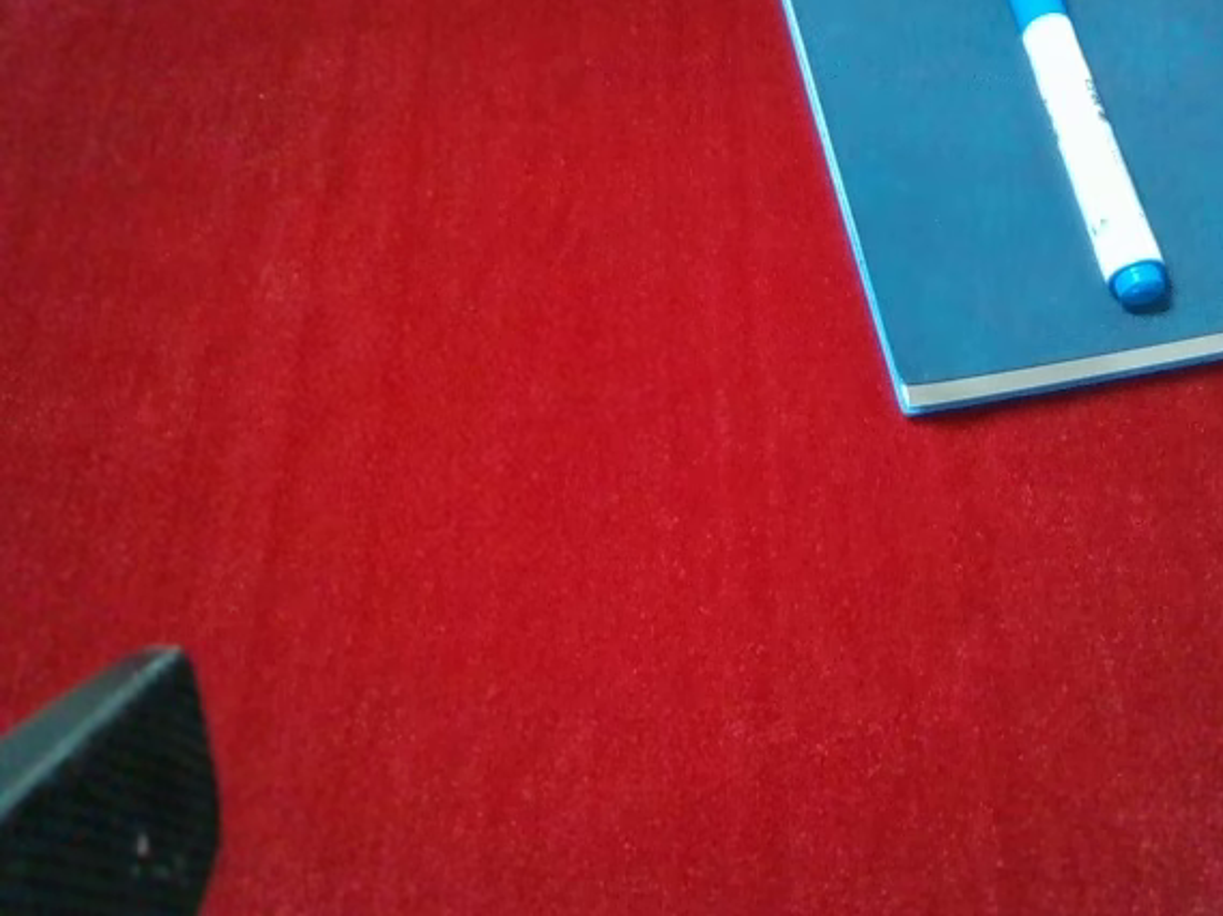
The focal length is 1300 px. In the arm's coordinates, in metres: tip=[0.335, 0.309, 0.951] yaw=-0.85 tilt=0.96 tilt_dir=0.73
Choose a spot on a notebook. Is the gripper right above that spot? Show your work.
Notebook: pixel (1204, 164)
Where the gripper would land: below the image
Error right in the image ≈ 0.152 m
Error up in the image ≈ 0.237 m
Image right, in the arm's axes = (cos(yaw), sin(yaw)) = (cos(-0.85), sin(-0.85)) = (0.660, -0.751)
Image up, in the arm's axes = (-sin(yaw), cos(yaw)) = (0.751, 0.660)
Move = error right × image right + error up × image up = 0.152 × (0.660, -0.751) + 0.237 × (0.751, 0.660) = (0.278, 0.042) m
Goal = tip + move = (0.335, 0.309) + (0.278, 0.042) = (0.613, 0.351) m
Distance to move = √(0.278² + 0.042²) = 0.281 m
Lined up (within 0.02 m)? 0.281 ≥ 0.02, so no
